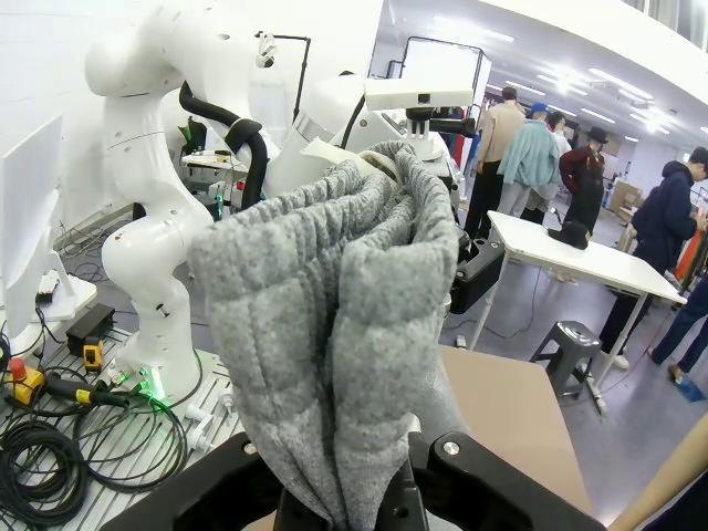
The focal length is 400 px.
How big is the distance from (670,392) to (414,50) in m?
4.436

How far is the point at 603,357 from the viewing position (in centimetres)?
260.6

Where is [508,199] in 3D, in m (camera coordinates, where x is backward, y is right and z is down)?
(-3.781, 1.549, -0.769)

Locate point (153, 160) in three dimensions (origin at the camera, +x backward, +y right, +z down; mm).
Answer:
(-647, -366, -210)

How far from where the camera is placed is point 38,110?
182.6 centimetres

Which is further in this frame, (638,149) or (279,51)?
(638,149)

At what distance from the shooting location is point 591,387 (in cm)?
221.3

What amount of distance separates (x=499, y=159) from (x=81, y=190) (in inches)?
154.33

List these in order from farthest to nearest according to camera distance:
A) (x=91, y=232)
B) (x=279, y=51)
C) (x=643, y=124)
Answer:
1. (x=643, y=124)
2. (x=91, y=232)
3. (x=279, y=51)

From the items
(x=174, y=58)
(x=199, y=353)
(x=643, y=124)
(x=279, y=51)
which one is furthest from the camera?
(x=643, y=124)

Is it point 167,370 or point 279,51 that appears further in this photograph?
point 279,51

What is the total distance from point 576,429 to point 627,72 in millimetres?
4289

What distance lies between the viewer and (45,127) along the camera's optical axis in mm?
686

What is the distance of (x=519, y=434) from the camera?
0.673 meters

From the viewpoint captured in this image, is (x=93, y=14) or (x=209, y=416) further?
(x=93, y=14)

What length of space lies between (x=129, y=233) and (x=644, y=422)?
9.337 feet

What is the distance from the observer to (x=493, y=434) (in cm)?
66.8

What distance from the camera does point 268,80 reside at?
2374 millimetres

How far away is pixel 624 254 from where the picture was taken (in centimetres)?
209.6

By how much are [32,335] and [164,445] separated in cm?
45.2

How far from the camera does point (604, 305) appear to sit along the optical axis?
138.00 inches

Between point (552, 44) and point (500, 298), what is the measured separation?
10.769ft

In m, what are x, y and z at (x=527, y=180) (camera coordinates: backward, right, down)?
(-3.586, 1.684, -0.929)
